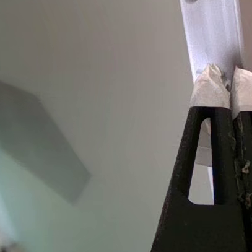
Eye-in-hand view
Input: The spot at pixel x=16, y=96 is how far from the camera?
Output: about 21.2 in
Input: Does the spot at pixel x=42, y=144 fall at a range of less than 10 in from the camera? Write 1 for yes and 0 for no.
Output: 0
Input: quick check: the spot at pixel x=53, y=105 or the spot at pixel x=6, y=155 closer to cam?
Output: the spot at pixel x=53, y=105
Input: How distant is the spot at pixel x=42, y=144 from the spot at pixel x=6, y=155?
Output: about 3.6 in
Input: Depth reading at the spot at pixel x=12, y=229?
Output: about 28.6 in
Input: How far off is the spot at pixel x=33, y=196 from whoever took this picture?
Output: about 24.9 in
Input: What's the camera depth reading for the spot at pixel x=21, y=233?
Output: about 28.4 in
